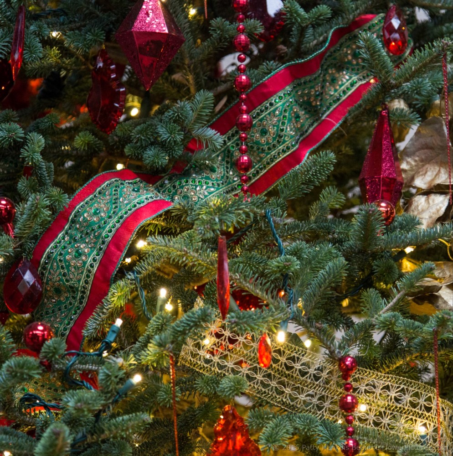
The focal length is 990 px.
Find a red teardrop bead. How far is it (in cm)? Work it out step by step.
Pixel: (22, 287)
Endpoints: (21, 313), (23, 258)
Apparent size = sqrt((23 - 21)^2 + (313 - 258)^2) = 55 px
Physical size: about 7.1 cm
Distance = focal length * physical size / apparent size = 990 * 7.1 / 55 = 127.8 cm
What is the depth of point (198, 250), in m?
1.183
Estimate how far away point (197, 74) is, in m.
1.452
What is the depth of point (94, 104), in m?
1.396
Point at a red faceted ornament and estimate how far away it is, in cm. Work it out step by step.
Pixel: (381, 165)
Endpoints: (380, 199), (386, 106)
Apparent size = sqrt((386 - 380)^2 + (199 - 106)^2) = 93 px
Physical size: about 12.8 cm
Distance = focal length * physical size / apparent size = 990 * 12.8 / 93 = 136.3 cm
